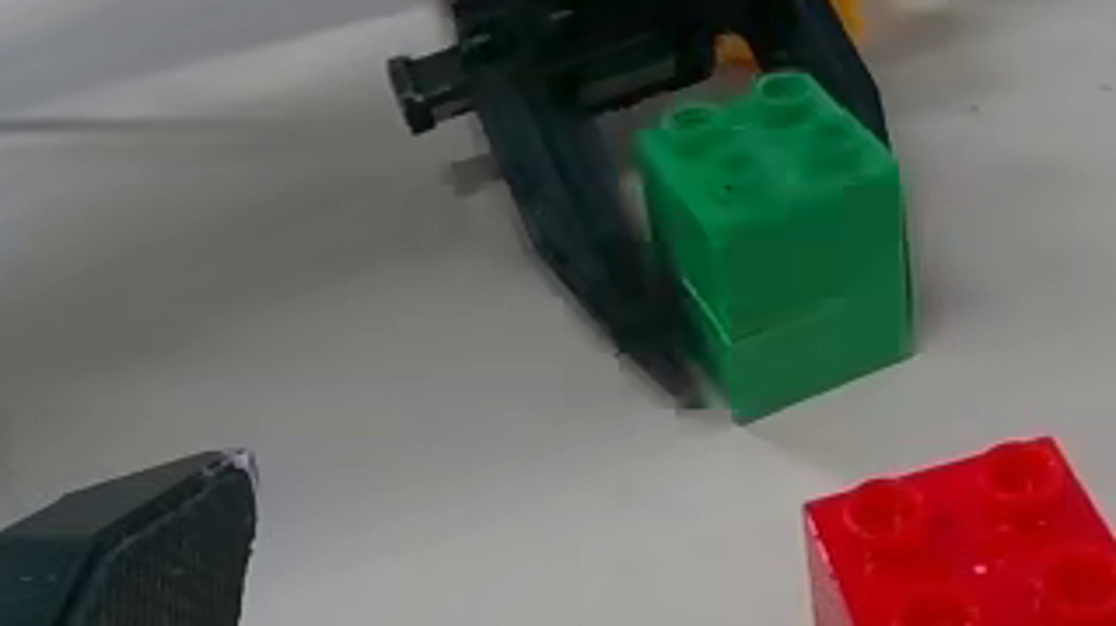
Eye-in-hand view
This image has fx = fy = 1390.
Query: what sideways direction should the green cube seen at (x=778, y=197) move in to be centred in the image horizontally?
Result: Left.
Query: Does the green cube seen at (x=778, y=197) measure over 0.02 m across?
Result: Yes.
